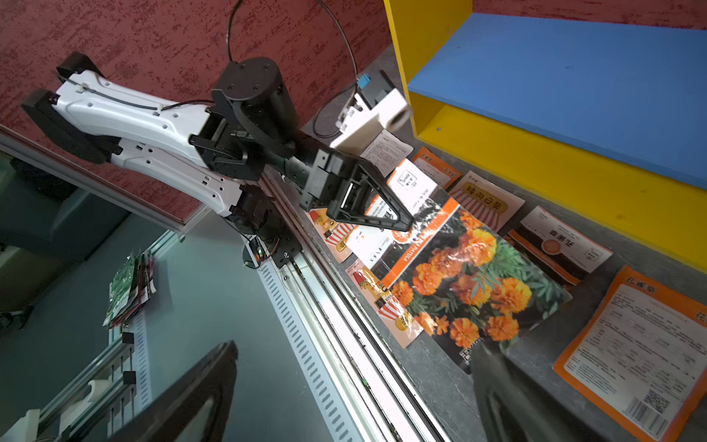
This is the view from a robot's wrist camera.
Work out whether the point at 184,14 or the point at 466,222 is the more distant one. the point at 184,14
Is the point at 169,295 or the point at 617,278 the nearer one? the point at 617,278
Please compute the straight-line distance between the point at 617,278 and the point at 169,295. 93.8 centimeters
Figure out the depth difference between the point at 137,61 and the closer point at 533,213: 12.9 centimeters
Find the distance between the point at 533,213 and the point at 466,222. 28.5 centimeters
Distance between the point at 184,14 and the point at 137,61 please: 14.2 centimeters
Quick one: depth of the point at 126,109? 30.4 centimeters
